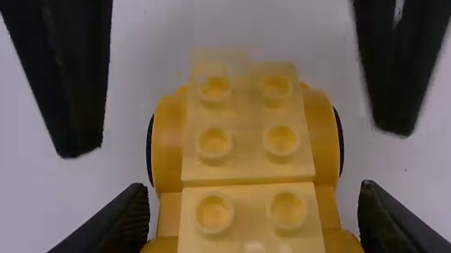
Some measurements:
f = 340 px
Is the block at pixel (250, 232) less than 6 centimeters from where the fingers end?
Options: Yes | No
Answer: Yes
